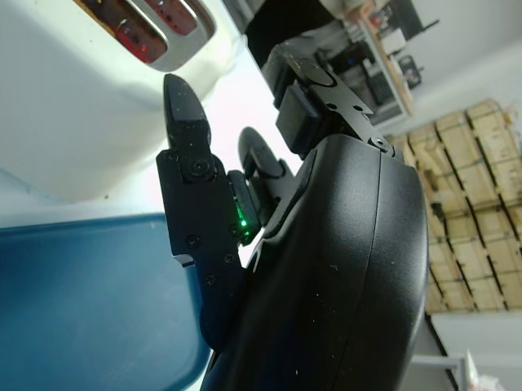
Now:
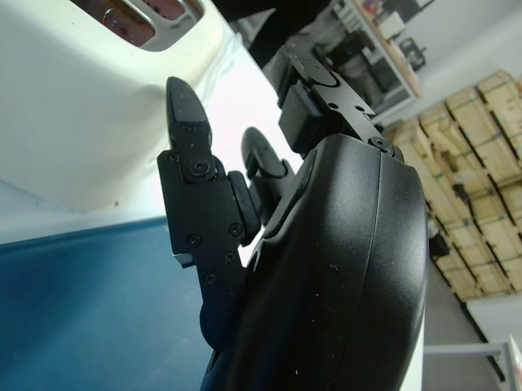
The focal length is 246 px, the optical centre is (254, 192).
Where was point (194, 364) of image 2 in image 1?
[167, 358]
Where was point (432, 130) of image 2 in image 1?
[419, 149]
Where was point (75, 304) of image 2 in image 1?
[57, 293]
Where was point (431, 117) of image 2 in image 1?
[419, 136]
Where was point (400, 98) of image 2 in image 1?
[392, 114]
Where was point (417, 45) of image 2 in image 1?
[415, 63]
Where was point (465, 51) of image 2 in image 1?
[459, 76]
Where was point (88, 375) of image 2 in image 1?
[65, 363]
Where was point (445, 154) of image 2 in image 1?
[428, 173]
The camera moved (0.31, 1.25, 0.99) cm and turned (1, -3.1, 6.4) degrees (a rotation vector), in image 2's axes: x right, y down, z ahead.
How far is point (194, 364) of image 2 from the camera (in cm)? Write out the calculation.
Same point in image 1: (167, 358)
Lens distortion: small
With the camera's turn undone = (167, 358) rotated by (-1, 3.1, -6.4) degrees = (200, 370)
Shift in x = 200 - 194 = 6 px, too small to triangulate
Estimated depth: about 21.3 cm
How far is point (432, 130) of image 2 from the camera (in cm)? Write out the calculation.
Same point in image 1: (419, 149)
Lens distortion: small
With the camera's turn undone = (419, 149) rotated by (-1, 3.1, -6.4) degrees = (432, 132)
Shift in y = 132 - 130 = 2 px, too small to triangulate
Estimated depth: about 242.1 cm
